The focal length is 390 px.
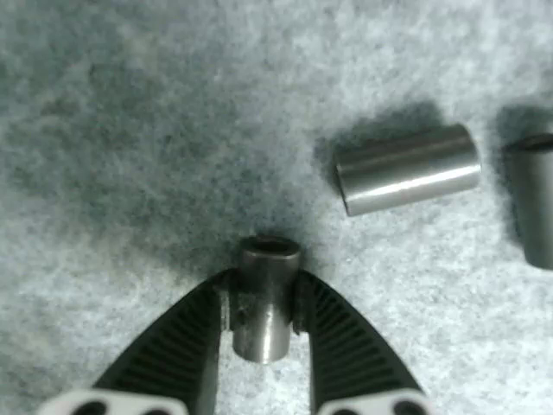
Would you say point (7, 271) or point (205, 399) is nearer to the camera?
point (205, 399)

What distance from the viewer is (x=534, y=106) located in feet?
0.338

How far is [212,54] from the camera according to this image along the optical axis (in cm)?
10.0

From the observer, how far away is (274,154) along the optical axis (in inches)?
4.25

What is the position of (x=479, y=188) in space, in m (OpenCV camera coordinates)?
(0.054, -0.005, 0.110)

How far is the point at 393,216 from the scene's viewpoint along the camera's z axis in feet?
0.371

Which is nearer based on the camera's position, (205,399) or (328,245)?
(205,399)

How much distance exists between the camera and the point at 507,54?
0.326 ft

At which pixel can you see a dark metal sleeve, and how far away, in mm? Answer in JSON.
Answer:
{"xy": [263, 303], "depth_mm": 107}

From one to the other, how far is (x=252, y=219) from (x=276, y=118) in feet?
0.098

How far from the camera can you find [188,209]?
0.113m

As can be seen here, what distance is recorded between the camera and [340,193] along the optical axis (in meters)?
0.111

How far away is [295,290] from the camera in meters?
0.110

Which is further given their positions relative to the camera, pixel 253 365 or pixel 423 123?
pixel 253 365

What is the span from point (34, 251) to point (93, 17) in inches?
2.73

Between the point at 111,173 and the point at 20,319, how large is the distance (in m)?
0.060

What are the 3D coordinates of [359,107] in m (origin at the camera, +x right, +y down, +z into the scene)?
(0.019, -0.027, 0.104)
